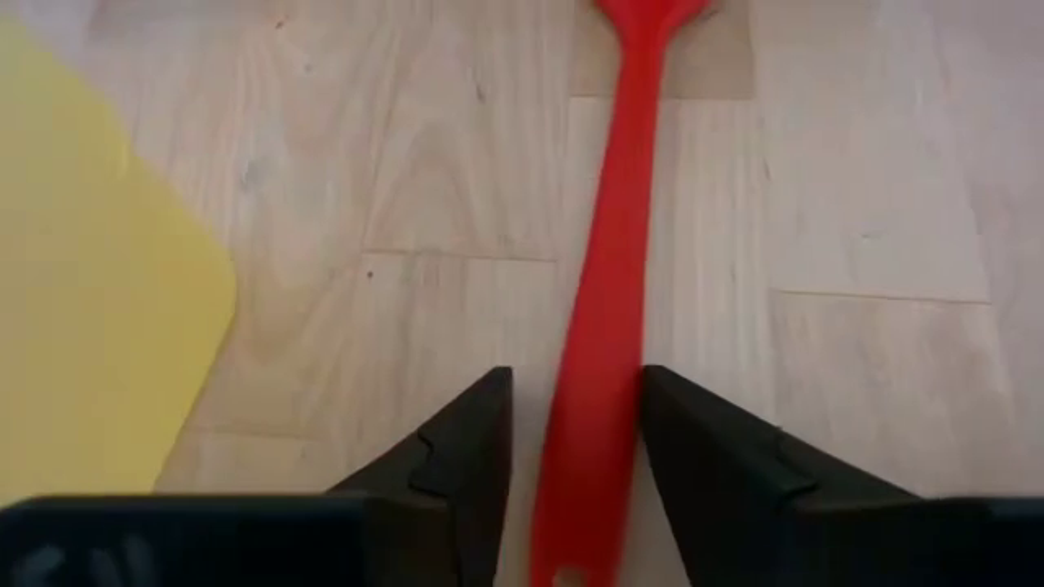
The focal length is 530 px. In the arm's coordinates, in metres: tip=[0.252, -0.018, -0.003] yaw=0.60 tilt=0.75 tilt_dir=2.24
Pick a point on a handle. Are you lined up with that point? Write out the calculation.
Handle: at (612, 294)
Going straight down, the gripper lands at: (575, 388)
Gap right in the picture: about 0.009 m
Gap up in the picture: about 0.020 m
Picture right, in the arm's axes = (cos(yaw), sin(yaw)) = (cos(0.60), sin(0.60)) = (0.825, 0.565)
Picture up, in the arm's axes = (-sin(yaw), cos(yaw)) = (-0.565, 0.825)
Move = gap right * picture right + gap up * picture up = 0.009 * (0.825, 0.565) + 0.020 * (-0.565, 0.825) = (-0.004, 0.022) m
Target = tip + move = (0.252, -0.018) + (-0.004, 0.022) = (0.248, 0.004) m
Length of the move = sqrt((-0.004)^2 + 0.022^2) = 0.022 m
Lined up (within 0.02 m)? 0.022 >= 0.02, so no
